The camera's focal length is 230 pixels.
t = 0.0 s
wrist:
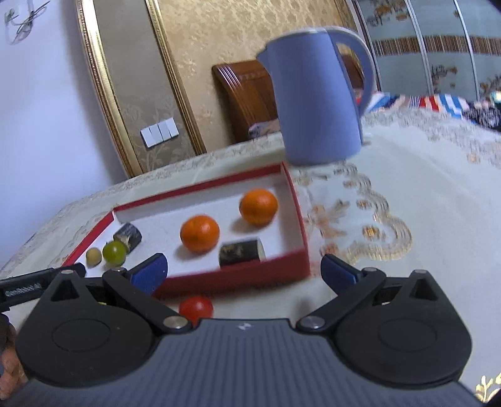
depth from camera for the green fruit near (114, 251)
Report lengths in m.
It's about 0.265 m away.

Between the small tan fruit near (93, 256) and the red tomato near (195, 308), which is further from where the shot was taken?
The small tan fruit is deeper.

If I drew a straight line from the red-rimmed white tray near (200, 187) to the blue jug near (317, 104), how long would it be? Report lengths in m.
That's roughly 0.230 m.

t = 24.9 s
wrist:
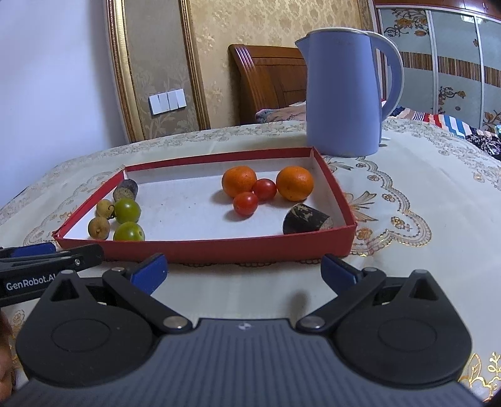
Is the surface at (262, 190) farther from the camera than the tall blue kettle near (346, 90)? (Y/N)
N

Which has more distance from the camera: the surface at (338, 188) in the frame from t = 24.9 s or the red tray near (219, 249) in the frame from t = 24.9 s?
The more distant is the surface at (338, 188) in the frame from t = 24.9 s.

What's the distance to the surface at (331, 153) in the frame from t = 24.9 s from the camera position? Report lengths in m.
0.393 m, roughly.

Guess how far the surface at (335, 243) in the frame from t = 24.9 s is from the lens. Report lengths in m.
Around 0.177 m.

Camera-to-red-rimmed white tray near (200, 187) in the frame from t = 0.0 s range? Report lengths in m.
It's about 0.359 m away.

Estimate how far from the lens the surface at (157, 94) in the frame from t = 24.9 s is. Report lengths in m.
It's 0.935 m away.

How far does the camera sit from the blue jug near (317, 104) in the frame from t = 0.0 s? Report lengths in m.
0.344 m.

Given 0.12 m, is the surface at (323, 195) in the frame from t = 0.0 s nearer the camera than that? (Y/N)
N

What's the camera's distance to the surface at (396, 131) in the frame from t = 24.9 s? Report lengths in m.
Roughly 0.490 m.

